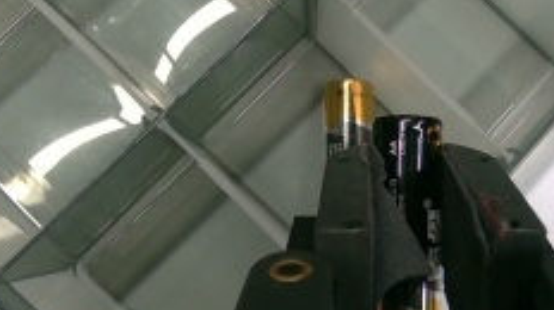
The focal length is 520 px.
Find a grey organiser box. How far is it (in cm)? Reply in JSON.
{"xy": [111, 25], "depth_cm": 15.1}
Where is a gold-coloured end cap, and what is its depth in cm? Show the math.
Location: (349, 98)
Opposite edges: (325, 104), (373, 104)
Span in pixels = 373 − 325 = 48 px
True span ≈ 1.3 cm
Distance from the camera = focal length × true span / span in pixels = 520 × 1.3 / 48 = 14.1 cm
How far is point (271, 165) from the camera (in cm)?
15.2
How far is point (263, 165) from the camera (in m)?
0.15
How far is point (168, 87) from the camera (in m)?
0.15
